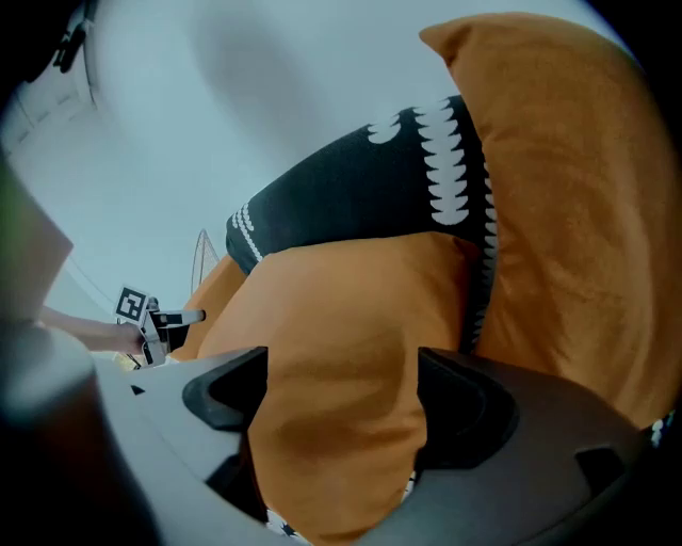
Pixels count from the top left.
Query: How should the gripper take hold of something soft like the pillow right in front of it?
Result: Pinch a good fold of the fabric gently but firmly, then lift slowly so it doesn't slip out.
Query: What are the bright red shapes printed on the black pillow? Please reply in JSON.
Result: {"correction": "The shapes printed on the black pillow are white, not red."}
Query: Can you tell how far the cushion at (342, 331) is from the camera?
Result: 15.5 centimeters
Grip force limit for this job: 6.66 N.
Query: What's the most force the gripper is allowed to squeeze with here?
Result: The grip force is limited to 6.66 N.
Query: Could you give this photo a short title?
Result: Gripper reaching for a pile of pillows
